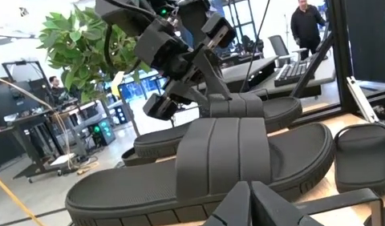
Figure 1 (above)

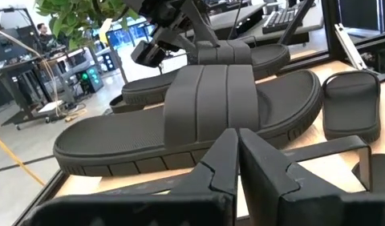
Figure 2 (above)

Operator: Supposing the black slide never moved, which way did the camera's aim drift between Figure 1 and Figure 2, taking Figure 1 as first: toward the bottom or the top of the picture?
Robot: the bottom
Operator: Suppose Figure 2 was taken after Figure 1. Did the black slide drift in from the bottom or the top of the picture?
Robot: the bottom
